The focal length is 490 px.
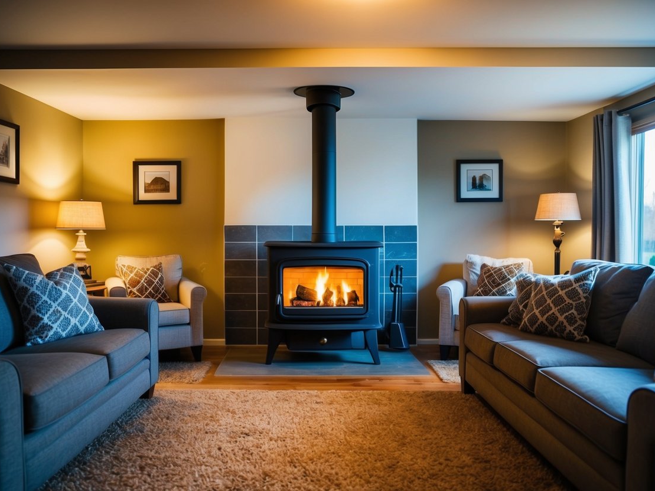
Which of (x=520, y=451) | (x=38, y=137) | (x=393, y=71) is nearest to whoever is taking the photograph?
(x=520, y=451)

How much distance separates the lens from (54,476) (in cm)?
206

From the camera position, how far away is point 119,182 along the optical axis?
4.70 metres

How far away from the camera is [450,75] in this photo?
3.41m

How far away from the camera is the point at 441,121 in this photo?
4756mm

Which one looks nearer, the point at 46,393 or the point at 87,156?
the point at 46,393

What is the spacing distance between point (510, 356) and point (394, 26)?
1.99 m

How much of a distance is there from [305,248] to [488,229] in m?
1.94

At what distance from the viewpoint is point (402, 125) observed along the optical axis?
15.1 feet

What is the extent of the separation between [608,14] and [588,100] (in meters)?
1.38

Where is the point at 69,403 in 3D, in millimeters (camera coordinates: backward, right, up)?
(-1967, -1035, -635)

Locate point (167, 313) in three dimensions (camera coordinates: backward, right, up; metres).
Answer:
(-3.91, -1.27, -0.54)

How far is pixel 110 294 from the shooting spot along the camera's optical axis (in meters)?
3.88

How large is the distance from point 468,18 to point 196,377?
2953 mm

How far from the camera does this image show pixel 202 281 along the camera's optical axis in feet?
15.5

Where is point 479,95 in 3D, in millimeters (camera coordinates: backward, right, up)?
(-3907, 1200, 1180)

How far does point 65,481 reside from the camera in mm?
2015

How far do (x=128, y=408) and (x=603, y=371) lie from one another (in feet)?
7.98

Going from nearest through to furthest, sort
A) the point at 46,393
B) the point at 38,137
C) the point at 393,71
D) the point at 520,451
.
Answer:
the point at 46,393 → the point at 520,451 → the point at 393,71 → the point at 38,137

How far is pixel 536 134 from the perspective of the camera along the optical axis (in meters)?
4.79

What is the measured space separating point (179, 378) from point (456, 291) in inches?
89.9

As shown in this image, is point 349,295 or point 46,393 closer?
point 46,393

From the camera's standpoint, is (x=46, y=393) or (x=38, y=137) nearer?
(x=46, y=393)
